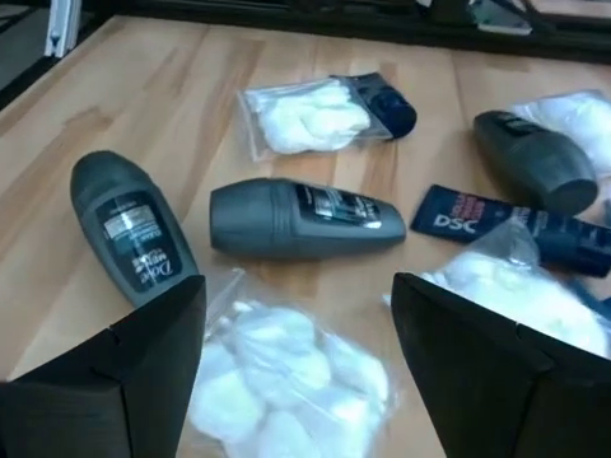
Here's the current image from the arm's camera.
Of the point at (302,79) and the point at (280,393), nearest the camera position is the point at (280,393).
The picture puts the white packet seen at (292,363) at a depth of 184 mm.
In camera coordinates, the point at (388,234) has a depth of 232 mm.
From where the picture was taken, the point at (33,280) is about 212 mm away.
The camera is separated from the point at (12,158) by 277 mm.
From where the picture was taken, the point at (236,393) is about 176 mm away.
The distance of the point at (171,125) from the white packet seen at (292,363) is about 218 mm.
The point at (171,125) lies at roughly 317 mm from the camera.
